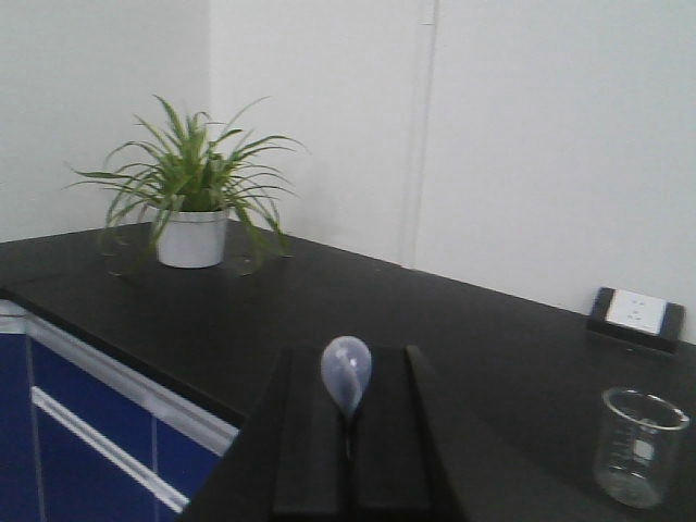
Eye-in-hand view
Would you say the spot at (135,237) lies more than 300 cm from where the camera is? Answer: no
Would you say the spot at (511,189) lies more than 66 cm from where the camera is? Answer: yes
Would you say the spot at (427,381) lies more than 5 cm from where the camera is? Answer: yes
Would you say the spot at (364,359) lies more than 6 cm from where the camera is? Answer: yes
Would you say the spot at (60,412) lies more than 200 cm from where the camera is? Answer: no
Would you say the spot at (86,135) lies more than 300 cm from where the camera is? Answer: no
